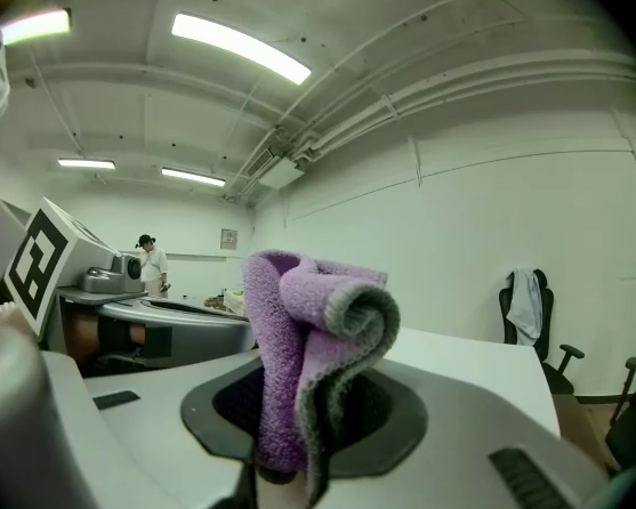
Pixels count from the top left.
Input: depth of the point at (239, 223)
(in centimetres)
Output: 466.7
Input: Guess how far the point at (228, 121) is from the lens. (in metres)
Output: 2.244
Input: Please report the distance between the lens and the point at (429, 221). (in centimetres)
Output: 160.1
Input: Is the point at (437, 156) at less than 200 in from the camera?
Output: Yep
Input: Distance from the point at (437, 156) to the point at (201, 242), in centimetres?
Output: 498.4
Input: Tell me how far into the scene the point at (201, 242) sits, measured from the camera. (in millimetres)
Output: 3961
